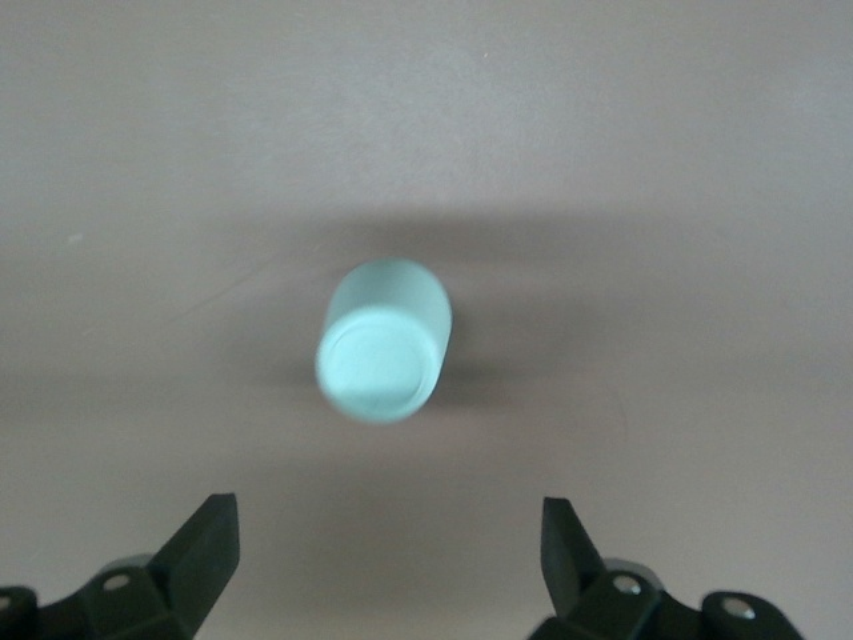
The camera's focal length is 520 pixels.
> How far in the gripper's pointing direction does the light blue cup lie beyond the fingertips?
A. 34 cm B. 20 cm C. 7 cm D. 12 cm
C. 7 cm
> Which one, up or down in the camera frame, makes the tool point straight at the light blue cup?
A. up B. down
A. up
